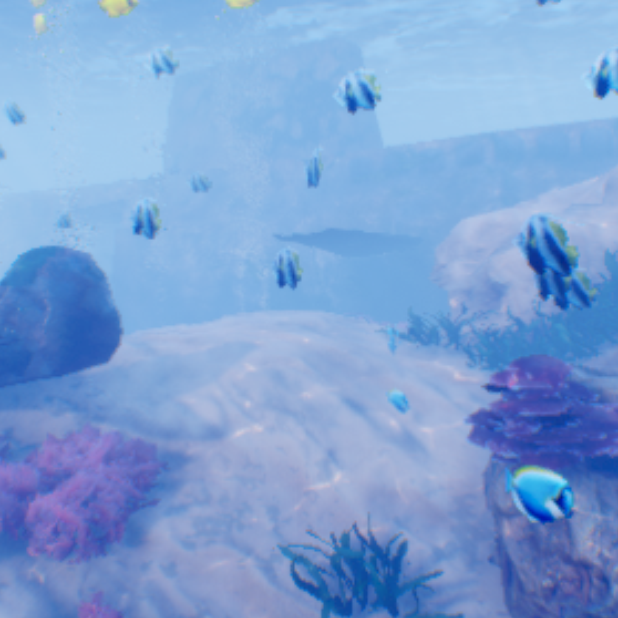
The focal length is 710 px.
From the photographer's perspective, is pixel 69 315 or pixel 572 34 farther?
pixel 572 34

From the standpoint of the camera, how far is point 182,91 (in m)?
31.5

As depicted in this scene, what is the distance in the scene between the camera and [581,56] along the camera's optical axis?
44.0 m

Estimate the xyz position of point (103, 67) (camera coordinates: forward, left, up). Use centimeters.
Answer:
(3862, 1141, 1353)

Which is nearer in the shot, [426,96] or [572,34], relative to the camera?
[572,34]

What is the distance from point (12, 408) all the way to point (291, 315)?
22.2 ft

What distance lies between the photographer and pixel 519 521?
817 centimetres

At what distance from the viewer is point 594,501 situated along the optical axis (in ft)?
25.2

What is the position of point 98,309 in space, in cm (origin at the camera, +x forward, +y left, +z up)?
(1035, 304, 4)

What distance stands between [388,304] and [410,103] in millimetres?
43007

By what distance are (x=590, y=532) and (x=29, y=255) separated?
805 cm

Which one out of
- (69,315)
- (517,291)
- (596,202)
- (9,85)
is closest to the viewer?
(69,315)

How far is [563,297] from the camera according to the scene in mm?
7479

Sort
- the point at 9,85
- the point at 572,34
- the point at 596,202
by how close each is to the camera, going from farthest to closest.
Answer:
the point at 9,85 → the point at 572,34 → the point at 596,202

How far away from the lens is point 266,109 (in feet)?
94.0

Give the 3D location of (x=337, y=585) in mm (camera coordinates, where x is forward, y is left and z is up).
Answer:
(8964, -359, -3351)

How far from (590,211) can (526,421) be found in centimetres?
937

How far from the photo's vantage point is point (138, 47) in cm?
3428

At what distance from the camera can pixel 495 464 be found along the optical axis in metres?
10.1

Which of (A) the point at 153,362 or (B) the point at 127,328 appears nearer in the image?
(A) the point at 153,362

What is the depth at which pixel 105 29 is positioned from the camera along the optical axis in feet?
100

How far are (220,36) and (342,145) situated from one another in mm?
10512

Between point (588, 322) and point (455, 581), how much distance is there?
623cm
